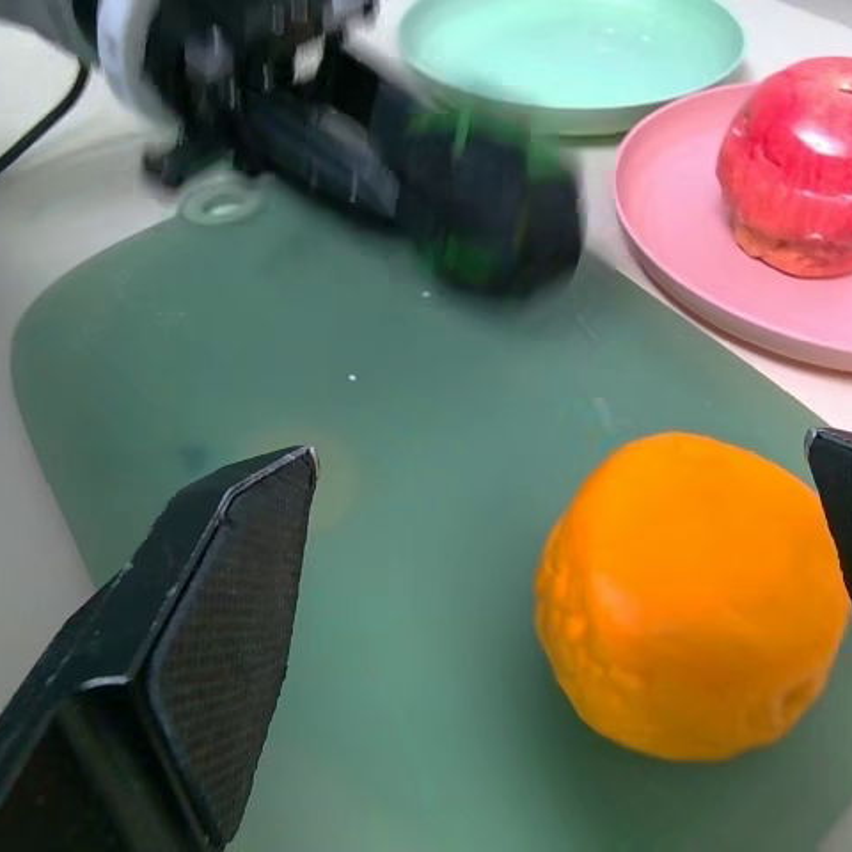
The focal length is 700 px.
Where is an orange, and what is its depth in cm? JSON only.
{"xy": [693, 613], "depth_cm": 13.1}
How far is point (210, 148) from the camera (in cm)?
26.3
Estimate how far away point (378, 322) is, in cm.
26.0
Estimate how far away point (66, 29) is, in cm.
23.3
